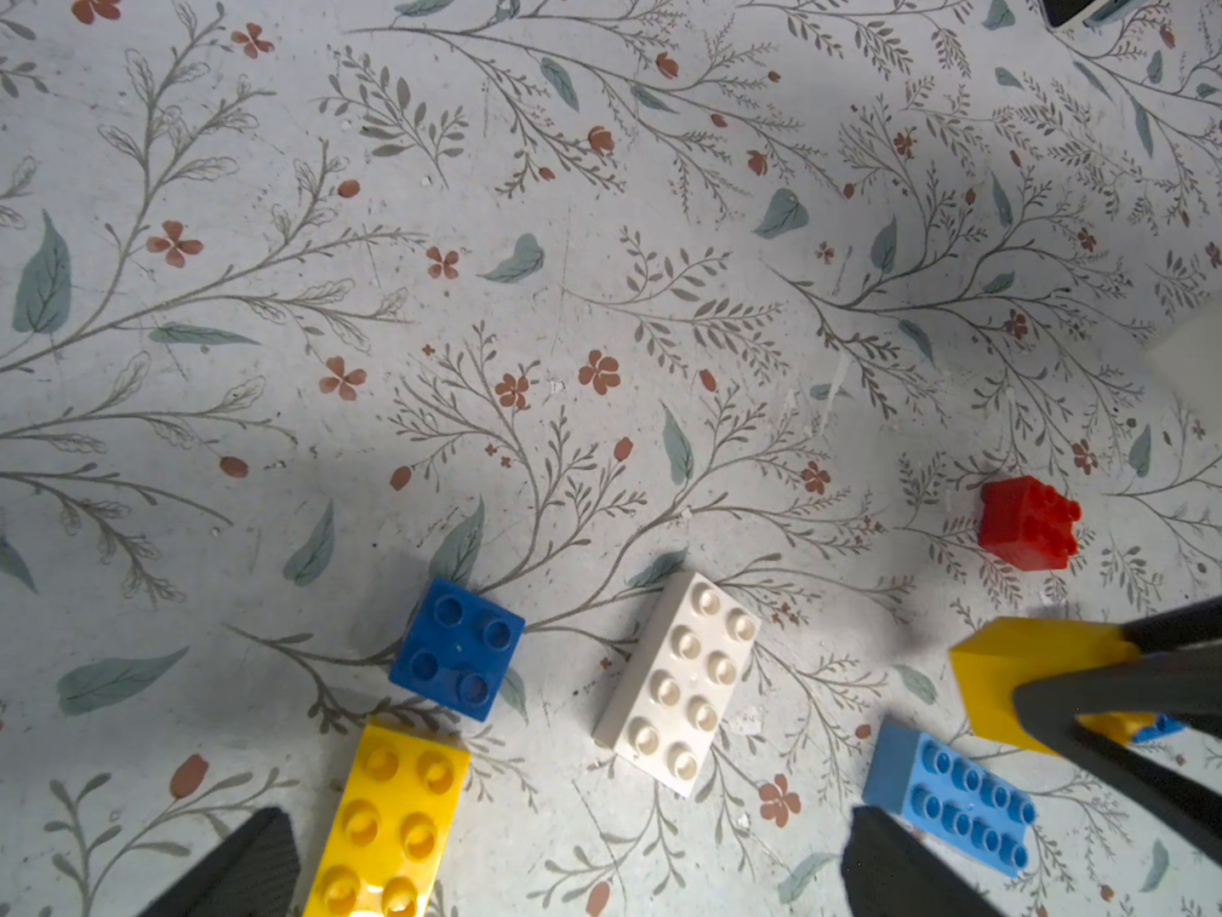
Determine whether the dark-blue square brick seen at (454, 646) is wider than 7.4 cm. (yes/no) No
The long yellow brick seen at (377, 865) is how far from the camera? 16.0 cm
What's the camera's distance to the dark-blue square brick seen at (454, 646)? 17.2 cm
